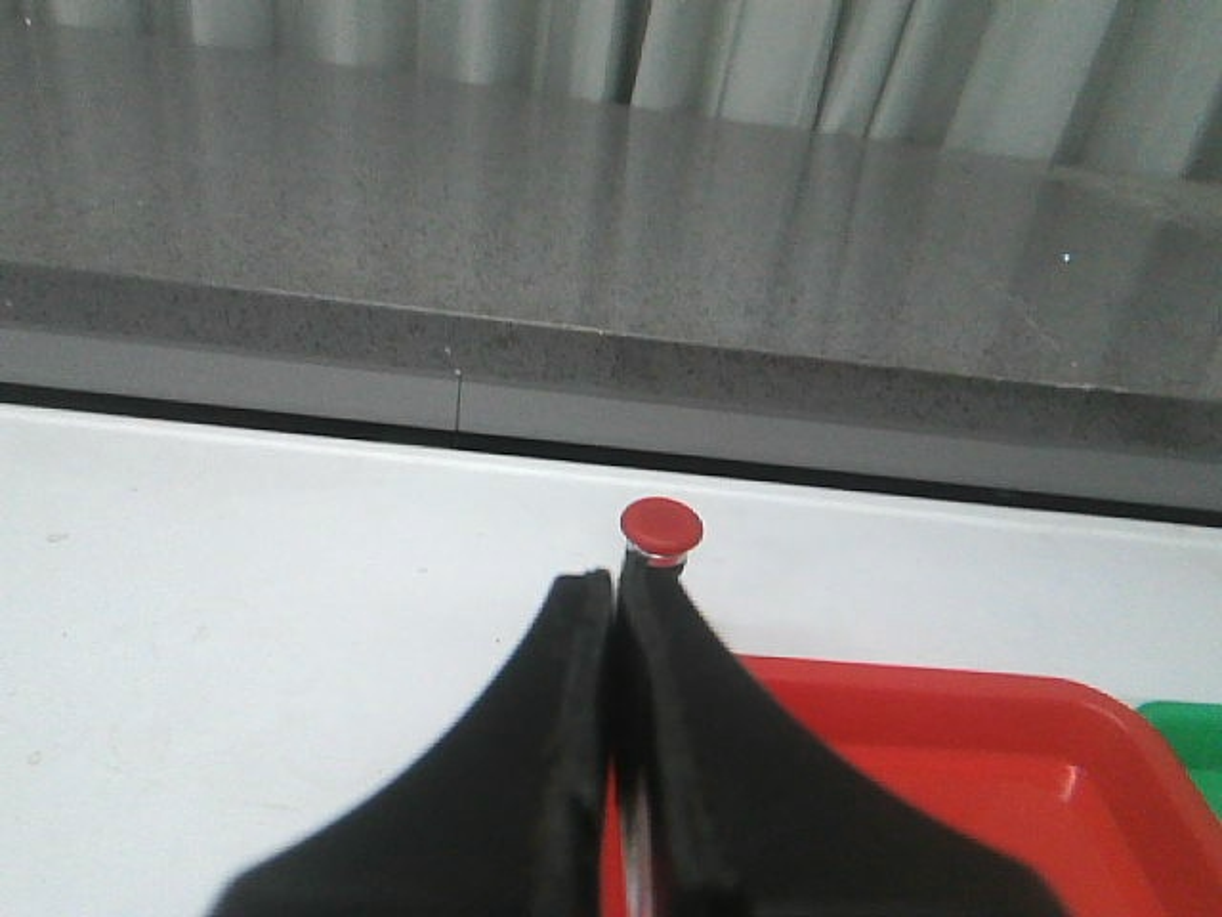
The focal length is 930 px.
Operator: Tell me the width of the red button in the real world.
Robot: 1.5 in
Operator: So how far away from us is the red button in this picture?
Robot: 16.9 in
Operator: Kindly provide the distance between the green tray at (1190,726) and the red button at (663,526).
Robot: 10.3 in
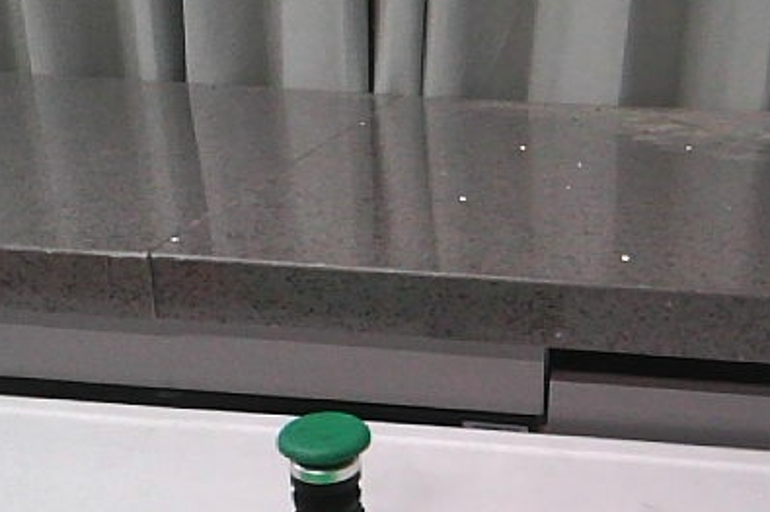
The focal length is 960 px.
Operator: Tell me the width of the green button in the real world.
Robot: 1.5 in
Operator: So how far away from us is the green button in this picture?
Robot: 15.5 in
